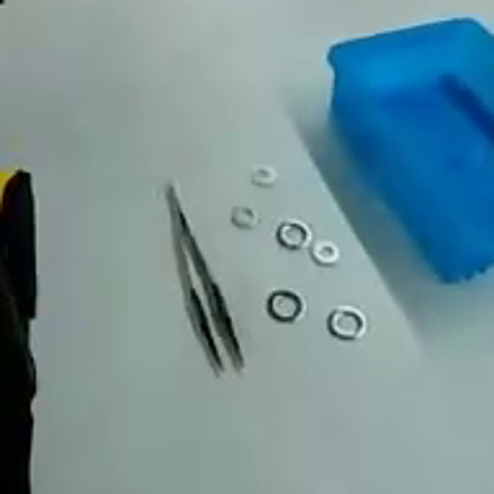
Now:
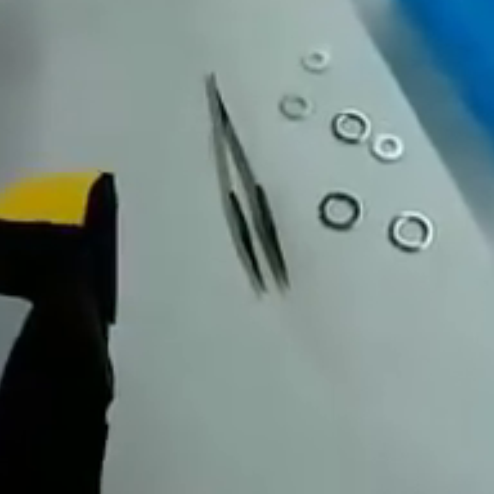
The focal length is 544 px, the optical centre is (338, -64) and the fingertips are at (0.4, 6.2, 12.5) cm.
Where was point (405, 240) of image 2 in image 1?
[342, 331]
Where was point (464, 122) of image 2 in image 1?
[394, 232]
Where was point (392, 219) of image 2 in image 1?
[330, 313]
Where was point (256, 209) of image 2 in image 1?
[213, 303]
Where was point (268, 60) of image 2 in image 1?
[220, 173]
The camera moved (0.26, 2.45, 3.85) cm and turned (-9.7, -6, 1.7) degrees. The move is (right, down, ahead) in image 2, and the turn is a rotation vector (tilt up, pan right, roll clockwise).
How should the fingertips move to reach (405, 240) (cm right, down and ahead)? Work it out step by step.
Same point in image 1: (342, 331)
Lens distortion: too large to triangulate
Depth: about 20.4 cm
Right of the camera: about 2.9 cm
Down from the camera: about 12.9 cm
From the fingertips = (right, down, depth) - fingertips = (2.9, 12.9, 20.4) - (0.4, 6.2, 12.5) = (2.5, 6.7, 7.9) cm
Between the fingers? no
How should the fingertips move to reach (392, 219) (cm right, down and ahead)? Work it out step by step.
Same point in image 1: (330, 313)
Lens distortion: too large to triangulate
Depth: about 21.2 cm
Right of the camera: about 2.4 cm
Down from the camera: about 12.2 cm
From the fingertips = (right, down, depth) - fingertips = (2.4, 12.2, 21.2) - (0.4, 6.2, 12.5) = (2.0, 6.0, 8.7) cm
Between the fingers? no
